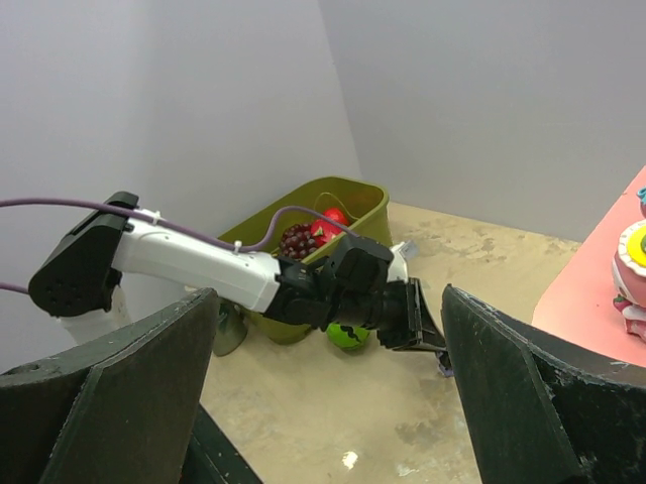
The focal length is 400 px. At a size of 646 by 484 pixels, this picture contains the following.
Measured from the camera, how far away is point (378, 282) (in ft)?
1.646

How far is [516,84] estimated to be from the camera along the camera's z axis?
0.705m

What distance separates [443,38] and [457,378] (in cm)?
79.2

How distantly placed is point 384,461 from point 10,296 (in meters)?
0.672

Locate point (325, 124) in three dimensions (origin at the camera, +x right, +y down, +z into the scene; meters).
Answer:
(-0.015, -0.323, 1.037)

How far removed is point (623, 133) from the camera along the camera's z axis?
24.63 inches

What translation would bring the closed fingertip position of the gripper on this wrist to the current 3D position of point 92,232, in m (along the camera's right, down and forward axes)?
(-0.229, -0.033, 0.230)

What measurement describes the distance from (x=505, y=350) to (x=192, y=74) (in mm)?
854

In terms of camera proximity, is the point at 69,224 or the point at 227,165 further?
the point at 227,165

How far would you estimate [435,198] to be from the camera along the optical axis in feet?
3.293

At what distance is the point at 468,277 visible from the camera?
2.589 ft

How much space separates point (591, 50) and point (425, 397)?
58.7cm

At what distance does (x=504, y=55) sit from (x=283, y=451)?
757 mm

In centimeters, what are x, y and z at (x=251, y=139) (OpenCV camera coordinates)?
(-18.2, -24.9, 91.0)

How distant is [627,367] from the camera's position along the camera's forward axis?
75 millimetres

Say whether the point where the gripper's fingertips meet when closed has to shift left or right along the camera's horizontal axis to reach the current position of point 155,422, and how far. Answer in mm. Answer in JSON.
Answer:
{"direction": "left", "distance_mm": 42}

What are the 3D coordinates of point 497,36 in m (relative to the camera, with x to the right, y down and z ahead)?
(0.290, -0.369, 0.686)

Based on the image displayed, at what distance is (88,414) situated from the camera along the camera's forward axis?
0.071 metres

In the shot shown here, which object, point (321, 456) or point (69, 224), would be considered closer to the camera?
point (321, 456)

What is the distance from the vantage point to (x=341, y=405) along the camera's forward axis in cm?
63.5

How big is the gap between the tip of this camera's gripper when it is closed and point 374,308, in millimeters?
394

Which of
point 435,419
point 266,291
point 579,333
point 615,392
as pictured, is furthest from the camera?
point 435,419

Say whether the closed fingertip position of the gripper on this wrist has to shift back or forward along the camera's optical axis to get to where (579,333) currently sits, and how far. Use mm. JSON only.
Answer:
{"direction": "forward", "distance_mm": 60}

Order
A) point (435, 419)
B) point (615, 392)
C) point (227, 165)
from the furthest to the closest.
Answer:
point (227, 165), point (435, 419), point (615, 392)

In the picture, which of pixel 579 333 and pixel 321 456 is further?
pixel 321 456

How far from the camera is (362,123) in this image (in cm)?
104.7

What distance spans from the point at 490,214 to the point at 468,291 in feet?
0.789
